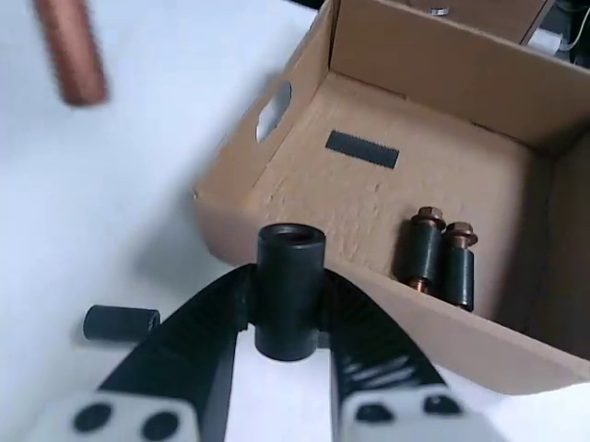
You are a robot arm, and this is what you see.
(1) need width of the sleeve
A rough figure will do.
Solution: approximately 20 mm
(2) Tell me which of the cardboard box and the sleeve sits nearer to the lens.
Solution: the sleeve
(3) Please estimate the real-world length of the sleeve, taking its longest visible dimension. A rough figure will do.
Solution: approximately 44 mm
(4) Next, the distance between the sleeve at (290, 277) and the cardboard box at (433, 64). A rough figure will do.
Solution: approximately 221 mm
